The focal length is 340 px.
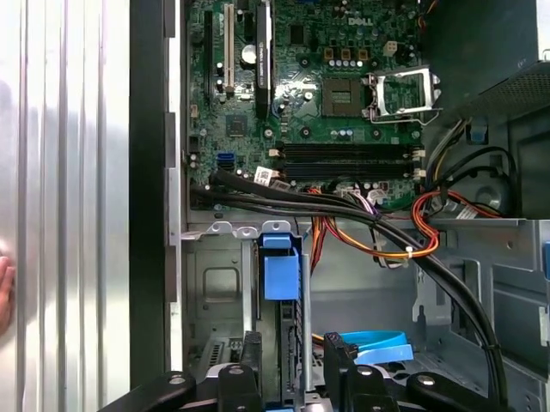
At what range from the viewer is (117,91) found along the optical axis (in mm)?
356

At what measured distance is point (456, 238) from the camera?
0.30 meters

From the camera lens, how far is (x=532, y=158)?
1.132 feet

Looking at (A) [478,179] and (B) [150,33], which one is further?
(A) [478,179]

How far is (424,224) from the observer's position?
1.033 feet

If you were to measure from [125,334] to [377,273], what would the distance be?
27.4 cm

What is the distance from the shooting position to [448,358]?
0.32 metres

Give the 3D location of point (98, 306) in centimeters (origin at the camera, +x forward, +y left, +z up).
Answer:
(34.9, 18.3, -10.1)

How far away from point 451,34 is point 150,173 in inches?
12.03

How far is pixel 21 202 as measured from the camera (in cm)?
34.7

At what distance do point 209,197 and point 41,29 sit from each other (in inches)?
10.43

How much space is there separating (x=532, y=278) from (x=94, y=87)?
421mm

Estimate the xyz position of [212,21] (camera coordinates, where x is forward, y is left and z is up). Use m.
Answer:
(0.343, 0.064, 0.192)

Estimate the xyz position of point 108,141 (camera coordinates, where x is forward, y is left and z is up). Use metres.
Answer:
(0.354, 0.175, 0.072)

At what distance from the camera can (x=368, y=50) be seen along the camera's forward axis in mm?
359

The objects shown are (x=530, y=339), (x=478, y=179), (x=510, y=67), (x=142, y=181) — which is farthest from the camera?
(x=478, y=179)

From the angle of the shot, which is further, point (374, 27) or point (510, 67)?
point (374, 27)

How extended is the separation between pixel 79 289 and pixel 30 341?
0.232ft

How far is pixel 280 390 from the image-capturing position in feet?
0.69

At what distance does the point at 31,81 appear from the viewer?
351 millimetres

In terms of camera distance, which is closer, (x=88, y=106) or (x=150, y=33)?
(x=150, y=33)

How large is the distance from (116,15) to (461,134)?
384mm

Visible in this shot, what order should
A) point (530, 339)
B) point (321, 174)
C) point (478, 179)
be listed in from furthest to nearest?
point (478, 179) > point (321, 174) > point (530, 339)
